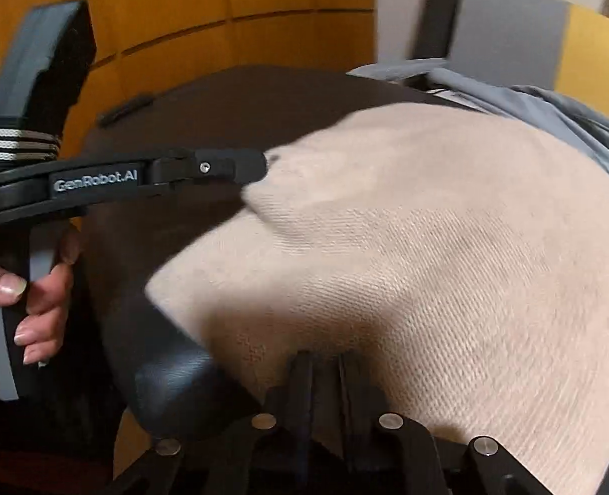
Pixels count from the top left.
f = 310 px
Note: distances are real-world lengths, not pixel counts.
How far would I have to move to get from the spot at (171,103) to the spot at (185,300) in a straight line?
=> About 24 inches.
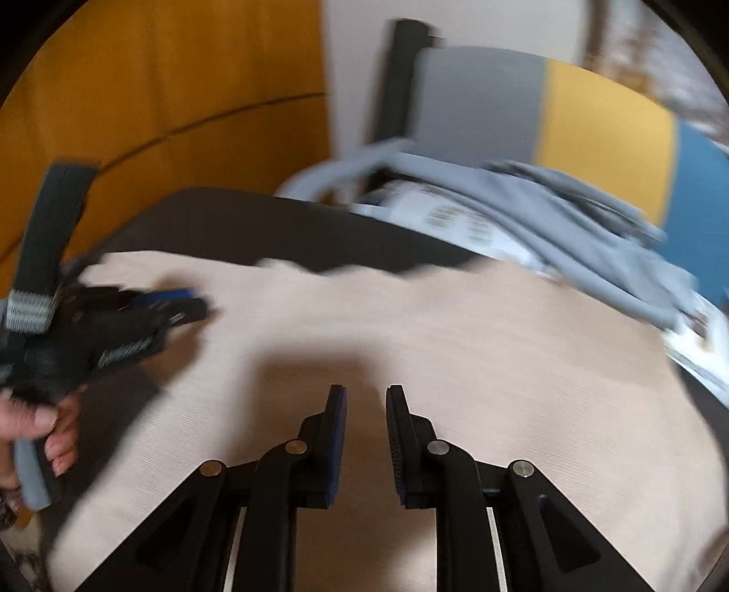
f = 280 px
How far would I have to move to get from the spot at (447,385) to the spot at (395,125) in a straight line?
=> About 35 inches.
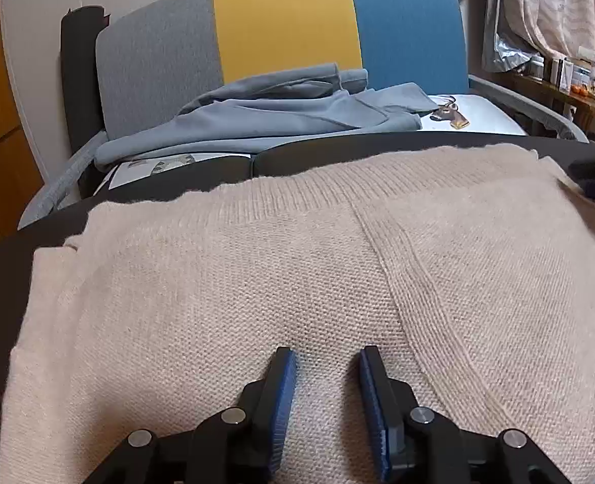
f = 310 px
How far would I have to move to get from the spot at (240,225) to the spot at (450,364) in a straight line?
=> About 5 inches.
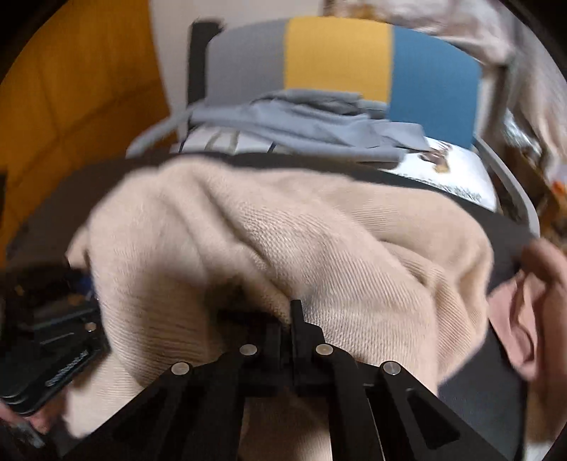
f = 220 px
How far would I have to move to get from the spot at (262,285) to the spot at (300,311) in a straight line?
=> About 1 inch.
